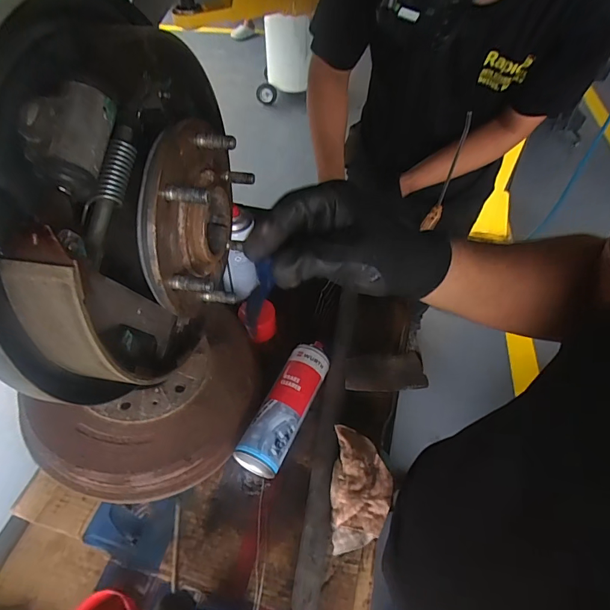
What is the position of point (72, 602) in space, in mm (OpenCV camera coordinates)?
(-286, 365, 503)

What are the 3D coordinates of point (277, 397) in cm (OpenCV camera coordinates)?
(-4.0, 13.5, 59.5)

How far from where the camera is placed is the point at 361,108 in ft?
3.591

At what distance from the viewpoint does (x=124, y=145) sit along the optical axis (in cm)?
30.5

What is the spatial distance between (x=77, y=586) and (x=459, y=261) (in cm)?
59.4

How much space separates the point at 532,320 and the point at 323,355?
13.16 inches

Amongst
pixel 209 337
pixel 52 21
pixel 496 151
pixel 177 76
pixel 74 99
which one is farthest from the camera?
pixel 496 151

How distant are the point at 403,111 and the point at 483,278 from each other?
1.981 feet

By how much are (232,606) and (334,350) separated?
16.48 inches

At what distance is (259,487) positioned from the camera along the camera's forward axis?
57.4 cm

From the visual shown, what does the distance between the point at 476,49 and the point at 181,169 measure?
0.612 m

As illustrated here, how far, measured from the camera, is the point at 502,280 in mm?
346

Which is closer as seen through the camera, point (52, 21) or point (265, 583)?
point (52, 21)

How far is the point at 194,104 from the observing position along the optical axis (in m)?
0.410

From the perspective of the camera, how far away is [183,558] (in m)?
0.521

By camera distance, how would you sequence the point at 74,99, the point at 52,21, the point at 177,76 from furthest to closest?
1. the point at 177,76
2. the point at 52,21
3. the point at 74,99

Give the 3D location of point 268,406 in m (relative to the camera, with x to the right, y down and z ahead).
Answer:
(-0.053, 0.147, 0.589)

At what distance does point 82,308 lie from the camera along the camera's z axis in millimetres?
259

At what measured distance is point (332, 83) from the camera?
858 mm

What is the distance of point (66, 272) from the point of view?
0.245 metres

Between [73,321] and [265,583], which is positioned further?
[265,583]

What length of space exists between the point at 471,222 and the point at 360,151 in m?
0.366

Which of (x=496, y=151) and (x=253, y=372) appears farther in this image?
(x=496, y=151)
